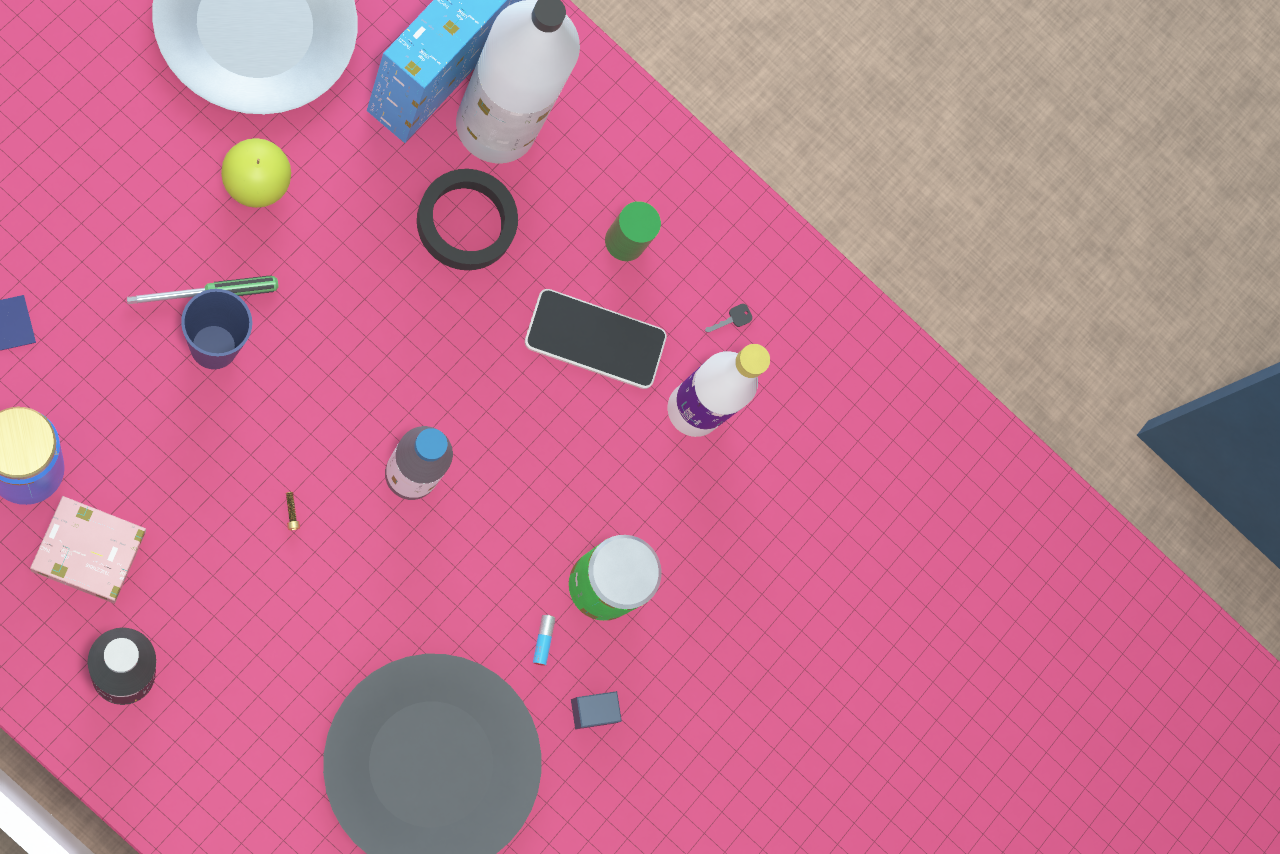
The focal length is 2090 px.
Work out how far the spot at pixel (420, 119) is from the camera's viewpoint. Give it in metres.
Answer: 2.18
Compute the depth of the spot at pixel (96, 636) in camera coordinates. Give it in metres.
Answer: 2.03
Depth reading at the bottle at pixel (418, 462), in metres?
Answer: 2.00
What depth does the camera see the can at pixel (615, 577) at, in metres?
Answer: 2.05
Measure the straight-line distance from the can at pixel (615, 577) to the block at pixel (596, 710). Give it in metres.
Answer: 0.15
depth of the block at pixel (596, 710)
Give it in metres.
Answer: 2.10
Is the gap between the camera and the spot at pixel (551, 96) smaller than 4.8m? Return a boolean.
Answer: True
